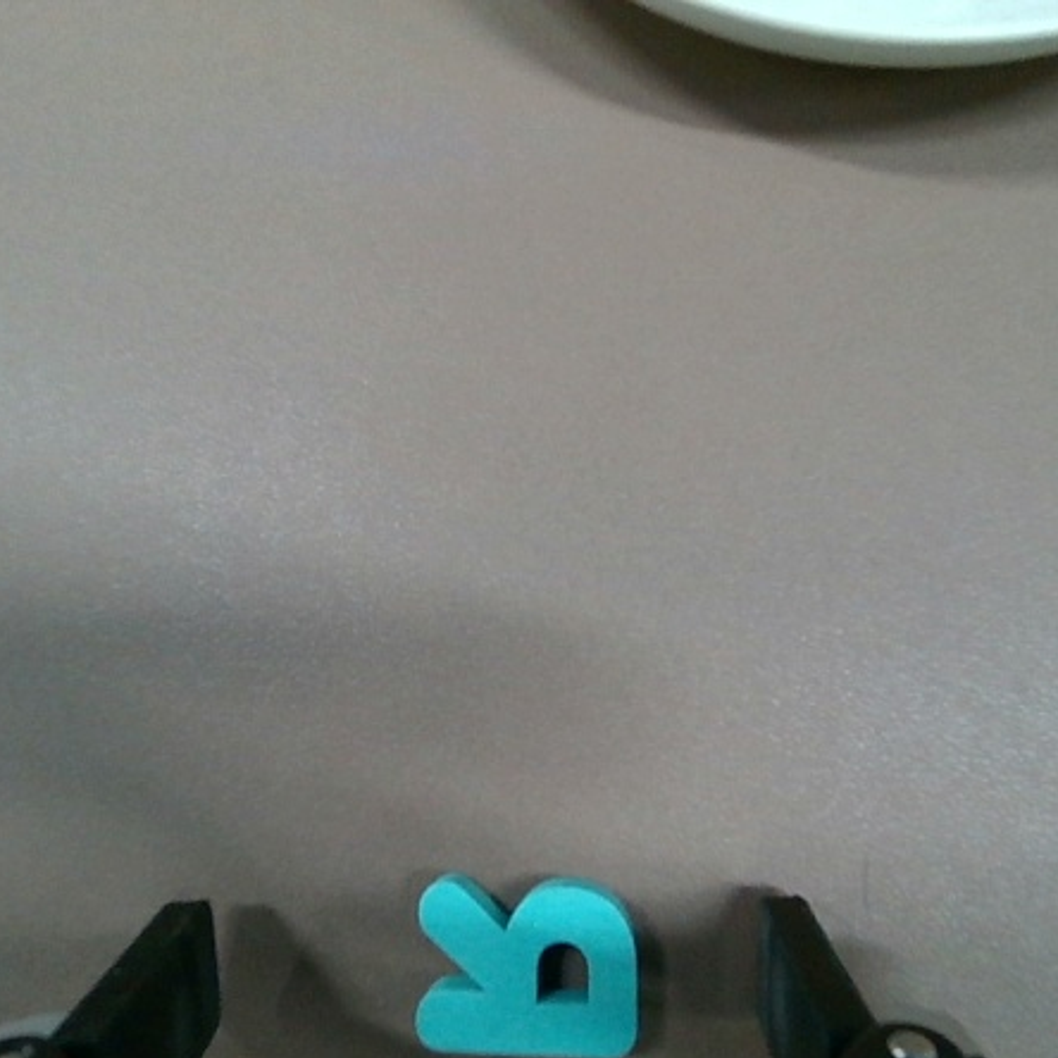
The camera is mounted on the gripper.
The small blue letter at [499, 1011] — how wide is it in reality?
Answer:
That'd be about 1.1 inches.
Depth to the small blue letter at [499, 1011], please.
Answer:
Around 5.6 inches.
